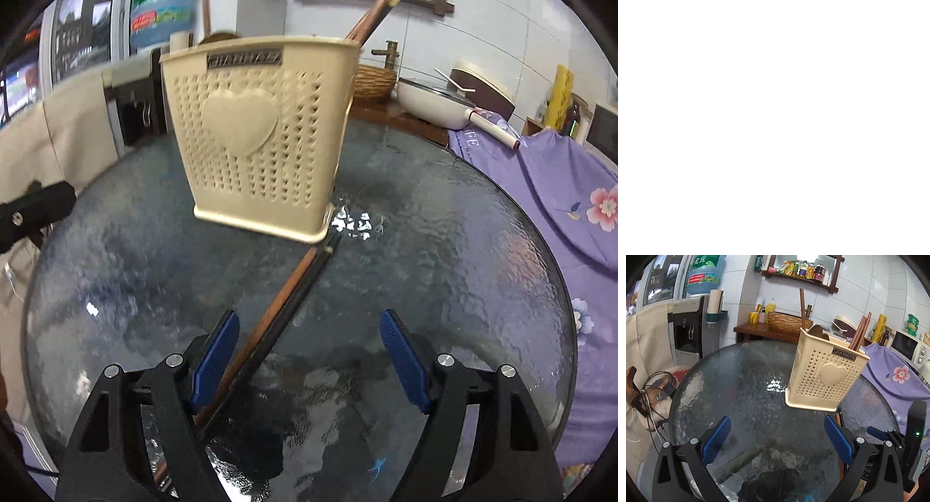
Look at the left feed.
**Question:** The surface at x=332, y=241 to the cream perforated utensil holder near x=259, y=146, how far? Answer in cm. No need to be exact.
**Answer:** The distance separating the surface at x=332, y=241 and the cream perforated utensil holder near x=259, y=146 is roughly 10 cm.

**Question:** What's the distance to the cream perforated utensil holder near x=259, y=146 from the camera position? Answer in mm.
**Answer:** The z-distance from the camera to the cream perforated utensil holder near x=259, y=146 is 149 mm.

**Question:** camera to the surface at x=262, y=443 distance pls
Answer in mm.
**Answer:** From the lens, the surface at x=262, y=443 is about 95 mm away.

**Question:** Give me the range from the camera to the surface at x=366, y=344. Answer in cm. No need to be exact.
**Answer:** The depth of the surface at x=366, y=344 is 14 cm.

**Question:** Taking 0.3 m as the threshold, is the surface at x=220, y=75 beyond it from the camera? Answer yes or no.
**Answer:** No.

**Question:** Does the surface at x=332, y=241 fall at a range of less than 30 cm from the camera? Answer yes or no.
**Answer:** Yes.

